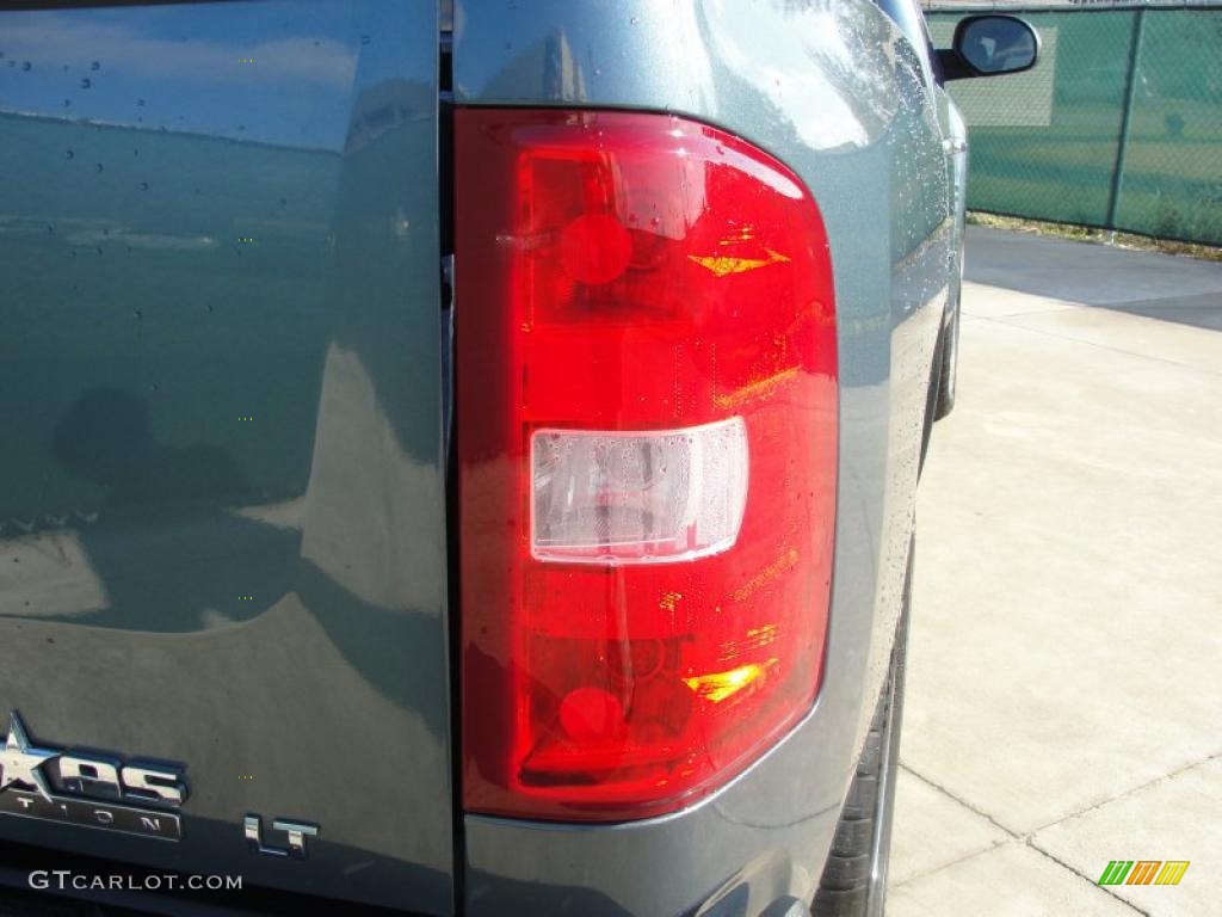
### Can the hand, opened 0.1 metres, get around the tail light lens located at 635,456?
no

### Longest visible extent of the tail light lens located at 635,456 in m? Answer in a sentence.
I'd put the tail light lens located at 635,456 at 0.51 metres.

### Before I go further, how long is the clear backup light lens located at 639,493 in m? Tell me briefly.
Best guess, 0.15 metres.

